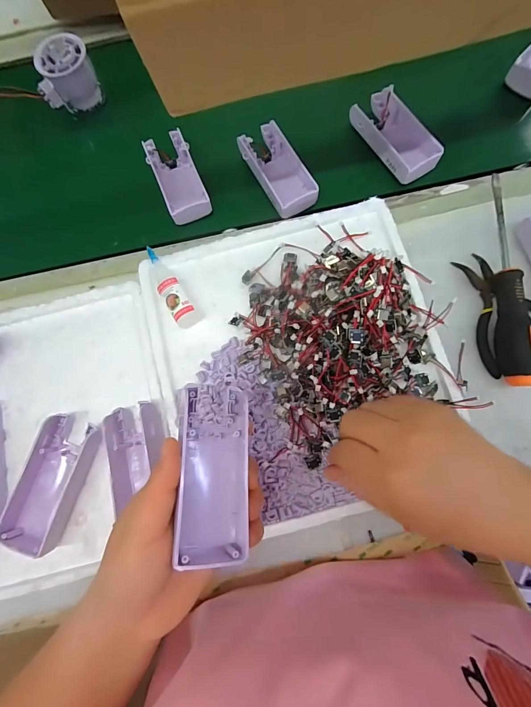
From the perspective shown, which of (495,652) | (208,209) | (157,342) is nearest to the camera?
(495,652)

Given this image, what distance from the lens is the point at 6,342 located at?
0.341m

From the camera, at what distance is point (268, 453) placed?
293 mm

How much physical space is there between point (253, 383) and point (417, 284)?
17.8 cm

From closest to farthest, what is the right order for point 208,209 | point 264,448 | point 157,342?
point 264,448
point 157,342
point 208,209

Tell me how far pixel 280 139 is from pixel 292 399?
11.28 inches

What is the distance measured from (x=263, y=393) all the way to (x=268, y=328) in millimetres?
58

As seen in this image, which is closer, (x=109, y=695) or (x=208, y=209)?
(x=109, y=695)

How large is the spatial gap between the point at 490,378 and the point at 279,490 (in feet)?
0.712

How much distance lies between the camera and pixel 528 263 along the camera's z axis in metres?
0.336

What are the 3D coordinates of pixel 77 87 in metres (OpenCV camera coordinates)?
(-0.218, -0.309, 0.399)

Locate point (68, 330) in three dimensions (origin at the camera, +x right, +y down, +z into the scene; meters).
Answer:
(-0.194, -0.023, 0.340)

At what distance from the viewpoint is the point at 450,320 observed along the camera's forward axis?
13.09 inches

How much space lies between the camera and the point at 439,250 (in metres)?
0.350

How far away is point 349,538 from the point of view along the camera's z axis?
30.1 centimetres

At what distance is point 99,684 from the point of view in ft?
0.662

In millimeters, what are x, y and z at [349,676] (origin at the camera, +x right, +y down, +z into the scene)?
(44, 171, 182)

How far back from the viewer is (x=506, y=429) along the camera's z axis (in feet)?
1.019

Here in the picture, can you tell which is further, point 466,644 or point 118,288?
point 118,288

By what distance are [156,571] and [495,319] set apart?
13.43 inches

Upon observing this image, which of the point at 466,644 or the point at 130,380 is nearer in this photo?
the point at 466,644

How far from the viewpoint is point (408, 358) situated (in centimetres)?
31.3

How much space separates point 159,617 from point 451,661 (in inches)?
6.52
